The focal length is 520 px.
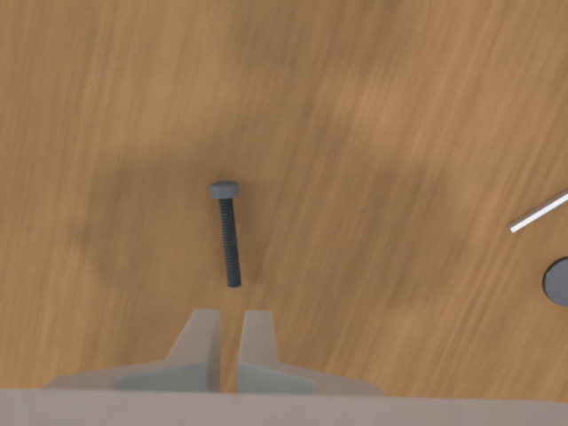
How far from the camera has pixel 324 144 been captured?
0.168 m

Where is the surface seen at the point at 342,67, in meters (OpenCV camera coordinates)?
(0.018, -0.046, 0.162)

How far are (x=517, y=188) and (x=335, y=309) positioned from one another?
0.242 ft

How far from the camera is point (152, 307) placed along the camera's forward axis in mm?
186

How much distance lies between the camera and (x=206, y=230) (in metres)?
0.177

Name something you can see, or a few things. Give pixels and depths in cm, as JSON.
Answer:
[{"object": "bolt", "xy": [228, 227], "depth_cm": 16.9}]

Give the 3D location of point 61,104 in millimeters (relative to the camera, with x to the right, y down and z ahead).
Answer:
(-72, -35, 168)

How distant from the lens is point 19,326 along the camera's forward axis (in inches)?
7.45

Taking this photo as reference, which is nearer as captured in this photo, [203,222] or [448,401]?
[448,401]

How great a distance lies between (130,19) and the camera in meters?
0.160

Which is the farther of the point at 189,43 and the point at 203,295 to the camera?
the point at 203,295

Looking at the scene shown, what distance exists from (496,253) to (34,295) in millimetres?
164

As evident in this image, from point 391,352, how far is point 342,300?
28 millimetres

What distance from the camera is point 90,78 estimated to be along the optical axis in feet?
0.542

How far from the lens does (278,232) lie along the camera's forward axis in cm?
17.7

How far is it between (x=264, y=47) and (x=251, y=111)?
20 millimetres

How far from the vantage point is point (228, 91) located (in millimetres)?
165
